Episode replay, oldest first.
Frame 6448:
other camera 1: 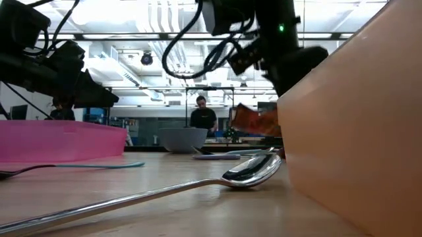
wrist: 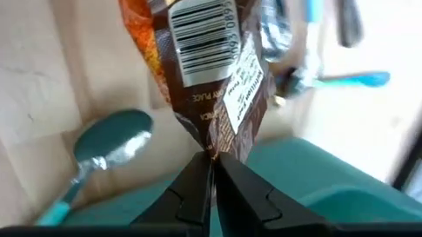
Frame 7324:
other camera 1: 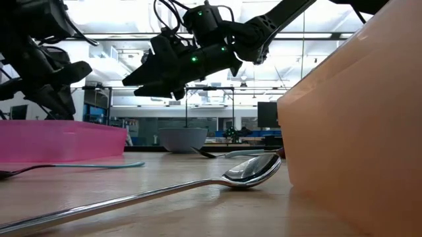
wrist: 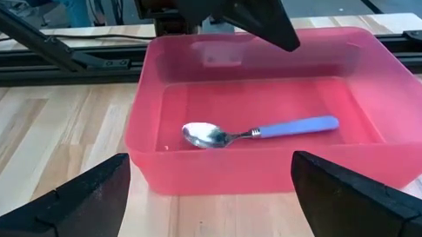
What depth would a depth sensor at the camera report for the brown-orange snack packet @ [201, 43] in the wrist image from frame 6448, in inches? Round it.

4

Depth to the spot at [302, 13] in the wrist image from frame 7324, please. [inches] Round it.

102

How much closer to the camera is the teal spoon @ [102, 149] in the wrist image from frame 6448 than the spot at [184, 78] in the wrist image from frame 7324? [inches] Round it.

8

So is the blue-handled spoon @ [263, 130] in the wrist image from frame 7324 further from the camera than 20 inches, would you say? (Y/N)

N

